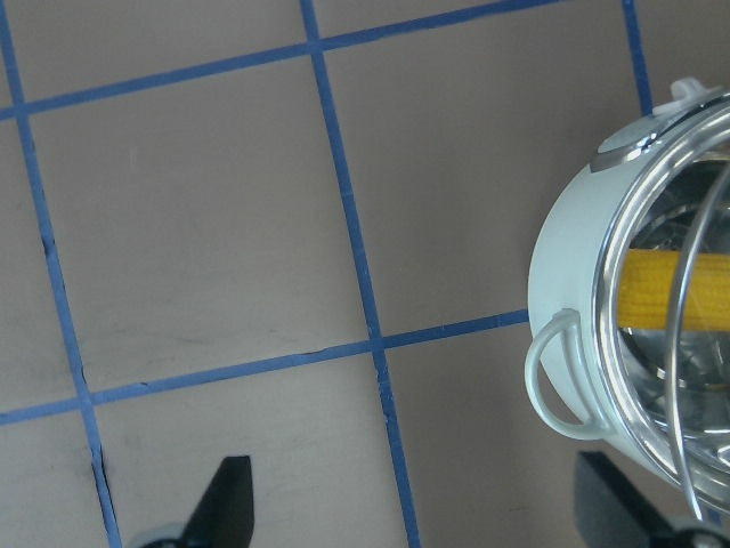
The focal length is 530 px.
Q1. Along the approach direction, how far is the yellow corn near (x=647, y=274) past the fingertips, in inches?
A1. 6.5

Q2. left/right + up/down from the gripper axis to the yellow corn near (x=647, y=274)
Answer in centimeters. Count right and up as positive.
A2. (+15.8, +4.1)

